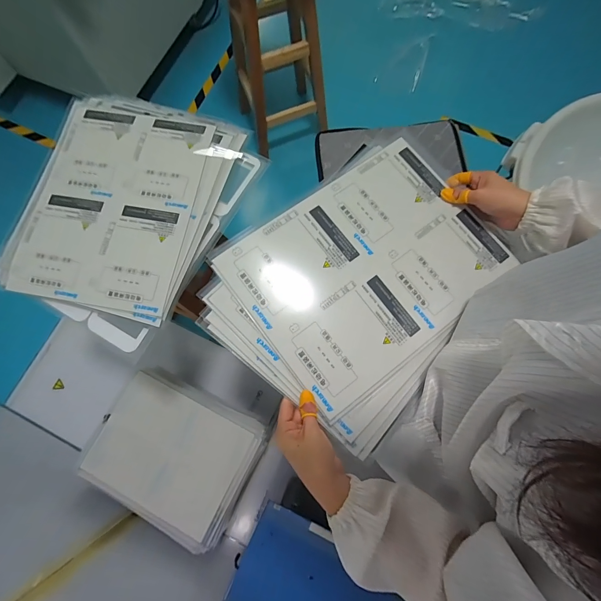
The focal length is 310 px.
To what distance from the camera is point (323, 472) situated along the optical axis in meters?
0.356

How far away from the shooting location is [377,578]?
13.46 inches

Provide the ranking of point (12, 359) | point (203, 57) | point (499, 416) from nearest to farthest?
point (499, 416) → point (12, 359) → point (203, 57)

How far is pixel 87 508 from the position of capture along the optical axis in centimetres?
86.2

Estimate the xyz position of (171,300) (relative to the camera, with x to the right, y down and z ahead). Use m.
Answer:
(-0.212, 0.000, 0.509)

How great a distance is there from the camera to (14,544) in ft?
2.207

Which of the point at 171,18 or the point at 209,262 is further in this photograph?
the point at 171,18

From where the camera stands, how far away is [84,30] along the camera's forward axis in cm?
100.8

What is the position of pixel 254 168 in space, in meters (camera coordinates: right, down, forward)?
(-0.085, -0.243, 0.570)

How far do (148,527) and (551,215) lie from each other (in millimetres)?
1118

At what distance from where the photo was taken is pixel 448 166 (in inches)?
28.55

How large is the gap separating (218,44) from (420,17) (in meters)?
0.996

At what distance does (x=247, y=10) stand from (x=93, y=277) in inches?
32.68

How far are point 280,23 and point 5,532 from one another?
1630 mm

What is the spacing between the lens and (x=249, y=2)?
2.658ft

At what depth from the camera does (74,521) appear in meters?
0.807

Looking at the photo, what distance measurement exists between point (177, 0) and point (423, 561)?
1.927 metres

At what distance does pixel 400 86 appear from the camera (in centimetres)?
179.7

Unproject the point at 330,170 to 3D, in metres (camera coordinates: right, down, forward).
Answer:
(0.071, -0.307, 0.732)

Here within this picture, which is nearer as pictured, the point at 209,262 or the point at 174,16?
the point at 209,262

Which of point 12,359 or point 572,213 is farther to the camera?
point 12,359

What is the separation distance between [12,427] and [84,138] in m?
1.000

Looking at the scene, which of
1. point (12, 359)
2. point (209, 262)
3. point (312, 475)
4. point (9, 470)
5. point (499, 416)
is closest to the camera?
point (499, 416)
